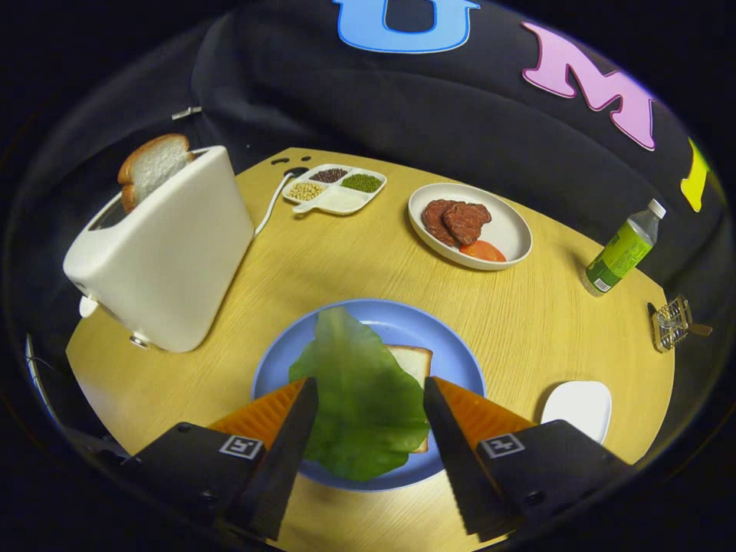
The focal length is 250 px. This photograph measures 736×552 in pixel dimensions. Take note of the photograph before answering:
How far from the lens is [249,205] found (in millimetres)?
403

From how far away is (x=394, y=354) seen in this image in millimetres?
209

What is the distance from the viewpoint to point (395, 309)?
0.236m

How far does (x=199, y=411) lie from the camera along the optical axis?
0.587 feet

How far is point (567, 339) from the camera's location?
246 millimetres

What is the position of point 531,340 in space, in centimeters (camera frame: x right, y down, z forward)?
(19.7, 8.7, 24.8)

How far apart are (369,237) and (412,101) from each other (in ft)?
1.267

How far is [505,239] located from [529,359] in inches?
8.83

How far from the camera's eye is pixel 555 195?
432 mm

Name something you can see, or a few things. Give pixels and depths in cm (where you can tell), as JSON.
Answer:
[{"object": "bread", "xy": [414, 359], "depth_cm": 20.6}, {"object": "toaster", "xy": [166, 246], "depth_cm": 15.9}, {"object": "leafy greens", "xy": [357, 394]}, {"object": "blue plate", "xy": [450, 337], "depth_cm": 21.9}]

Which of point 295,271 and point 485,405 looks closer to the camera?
point 485,405

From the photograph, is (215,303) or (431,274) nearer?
(215,303)

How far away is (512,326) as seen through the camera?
0.262 metres

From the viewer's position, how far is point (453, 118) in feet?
1.342

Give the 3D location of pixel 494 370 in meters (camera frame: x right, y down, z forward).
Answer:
(0.134, 0.114, 0.225)

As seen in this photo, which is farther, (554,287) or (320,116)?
(320,116)

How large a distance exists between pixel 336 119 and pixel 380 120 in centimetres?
11.9

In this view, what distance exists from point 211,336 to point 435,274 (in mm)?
284
